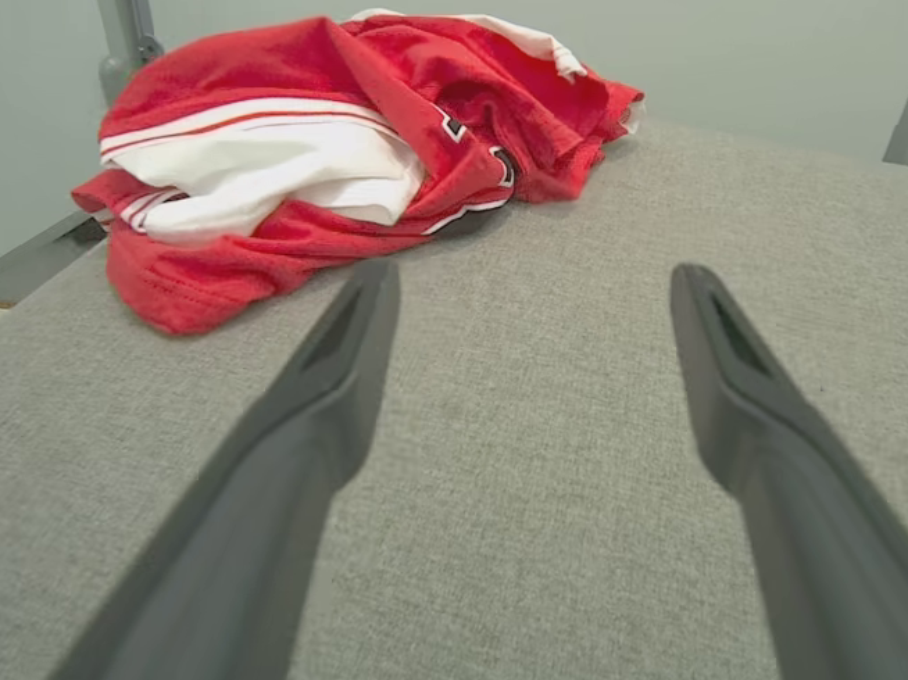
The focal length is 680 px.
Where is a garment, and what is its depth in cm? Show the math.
Pixel: (371, 125)
Opposite edges: (311, 19), (394, 250)
Apparent size = √((394 - 311)² + (250 - 19)²) = 245 px
True size ≈ 12.2 cm
Depth = focal length · true size / apparent size = 680 · 12.2 / 245 = 33.9 cm
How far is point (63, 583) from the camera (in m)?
0.195
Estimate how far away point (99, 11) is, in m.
0.815
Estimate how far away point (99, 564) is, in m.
0.200
